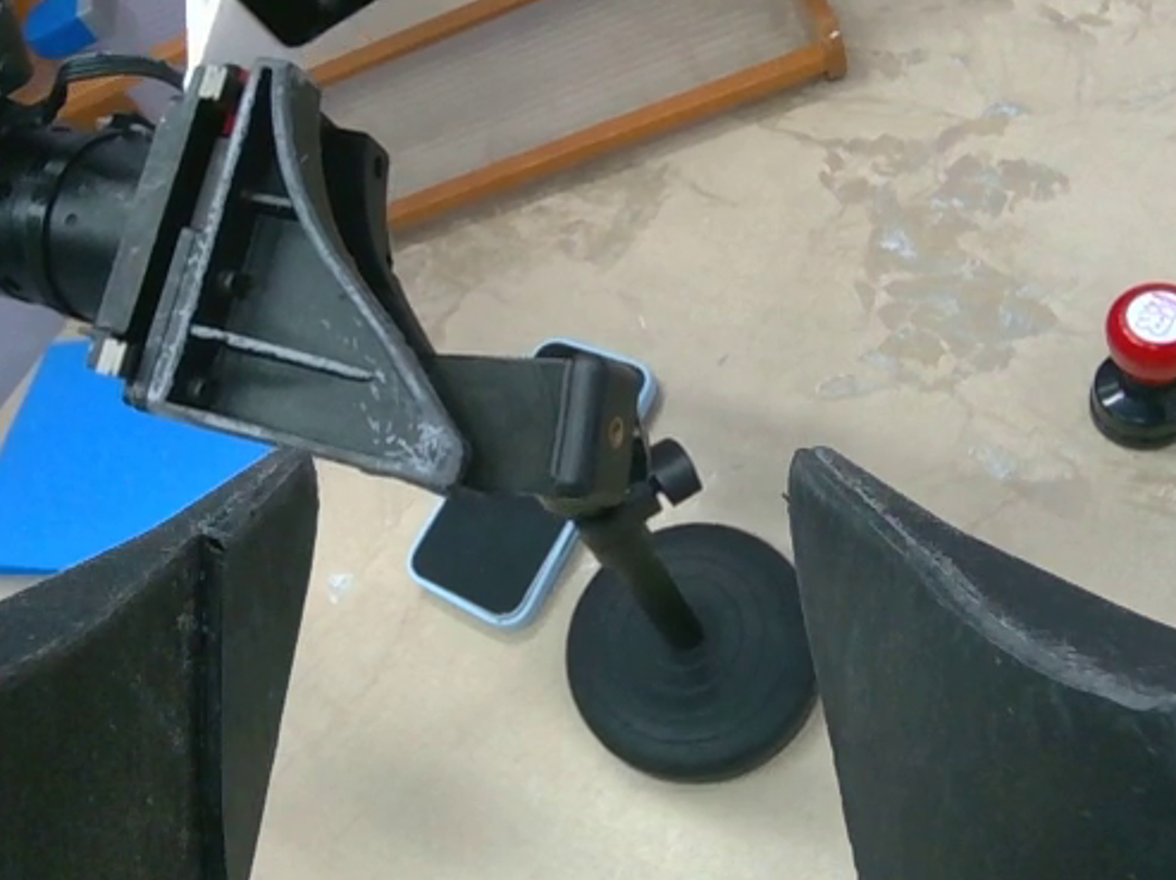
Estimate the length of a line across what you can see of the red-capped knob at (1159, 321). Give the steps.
Real span ~ 3.8 cm
Edge pixels: (1159, 284), (1159, 385)
Apparent span = 385 - 284 = 101 px
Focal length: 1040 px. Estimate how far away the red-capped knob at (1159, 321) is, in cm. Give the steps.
Depth = focal length * real span / apparent span = 1040 * 3.8 / 101 = 39.1 cm
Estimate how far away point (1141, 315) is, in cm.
39.2
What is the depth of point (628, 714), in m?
0.44
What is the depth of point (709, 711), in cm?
42.8
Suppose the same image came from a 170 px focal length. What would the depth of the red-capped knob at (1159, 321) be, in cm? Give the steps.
Depth = focal length * real span / apparent span = 170 * 3.8 / 101 = 6.4 cm
